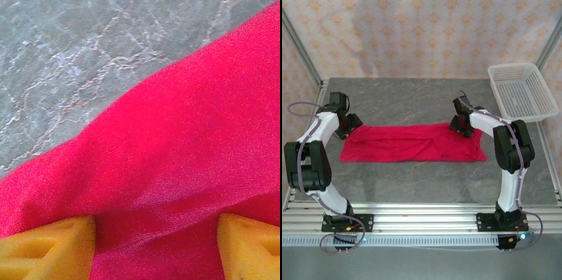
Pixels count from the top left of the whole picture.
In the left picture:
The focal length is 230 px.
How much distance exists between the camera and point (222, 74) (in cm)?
7.9

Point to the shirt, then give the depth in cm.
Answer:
[211, 116], 8.0 cm

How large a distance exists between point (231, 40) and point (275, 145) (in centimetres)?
4.1

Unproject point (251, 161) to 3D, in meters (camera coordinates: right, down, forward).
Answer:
(0.040, 0.008, 0.080)

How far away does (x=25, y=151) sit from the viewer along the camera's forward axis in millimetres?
114

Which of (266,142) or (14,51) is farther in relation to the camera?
(14,51)

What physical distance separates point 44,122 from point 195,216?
0.259 ft

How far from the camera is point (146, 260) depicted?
96 millimetres

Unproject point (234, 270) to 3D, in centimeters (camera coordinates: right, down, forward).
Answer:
(3.2, 4.3, 7.4)

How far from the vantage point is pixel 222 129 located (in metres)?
0.080

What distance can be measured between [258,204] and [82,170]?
6.8cm

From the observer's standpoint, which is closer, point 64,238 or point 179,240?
point 64,238

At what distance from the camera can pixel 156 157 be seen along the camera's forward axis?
84 mm

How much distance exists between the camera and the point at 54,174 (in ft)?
0.298

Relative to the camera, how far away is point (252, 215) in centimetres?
8.5

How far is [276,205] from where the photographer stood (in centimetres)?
8.2

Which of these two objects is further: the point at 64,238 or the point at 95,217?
the point at 95,217

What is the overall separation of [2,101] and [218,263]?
4.79 inches
